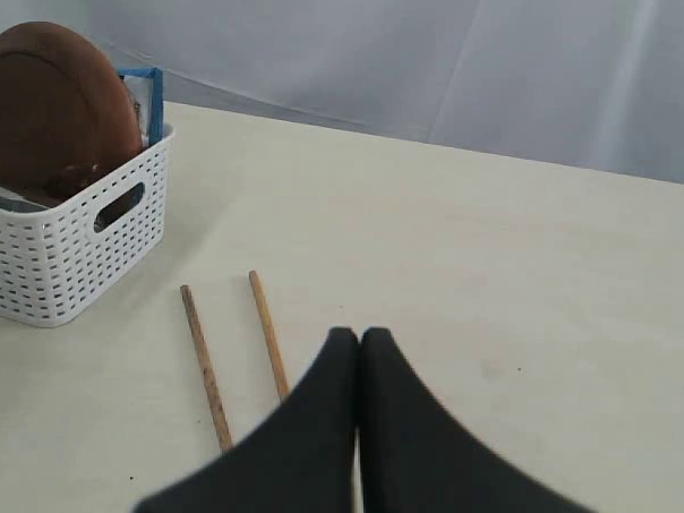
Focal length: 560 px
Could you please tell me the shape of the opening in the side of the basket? The opening in the side of the basket is an elongated oval.
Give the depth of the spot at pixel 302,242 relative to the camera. 47.9 centimeters
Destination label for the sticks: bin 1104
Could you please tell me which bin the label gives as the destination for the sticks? The label gives bin 1104 as the destination for the sticks.
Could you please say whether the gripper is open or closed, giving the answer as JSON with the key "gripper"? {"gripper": "closed"}
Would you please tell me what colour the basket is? The basket is white.
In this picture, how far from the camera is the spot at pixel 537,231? 55.3 centimeters
